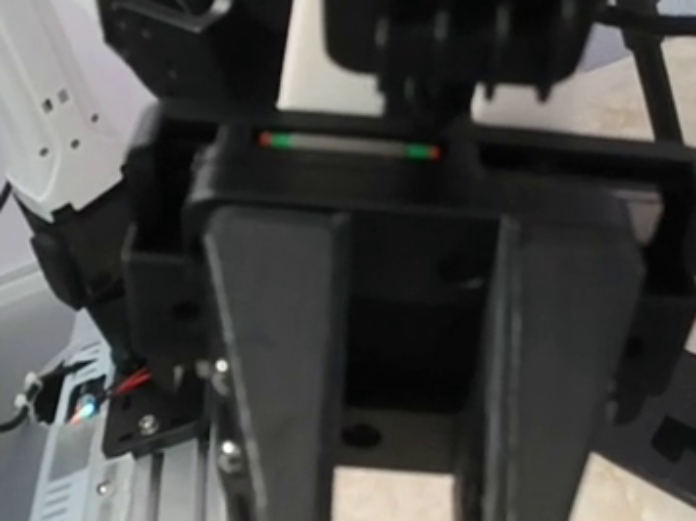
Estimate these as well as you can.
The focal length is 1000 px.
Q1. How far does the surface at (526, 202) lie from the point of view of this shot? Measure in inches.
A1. Close to 6.0 inches.

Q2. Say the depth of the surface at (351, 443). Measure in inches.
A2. That's 7.3 inches.

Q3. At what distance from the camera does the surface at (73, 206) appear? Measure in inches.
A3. About 21.8 inches from the camera.

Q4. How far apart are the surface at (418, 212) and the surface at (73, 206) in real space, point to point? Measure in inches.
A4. 17.2 inches or so.

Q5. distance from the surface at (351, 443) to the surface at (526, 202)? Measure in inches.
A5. I'd say 2.4 inches.

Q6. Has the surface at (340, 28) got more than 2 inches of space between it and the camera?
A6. yep

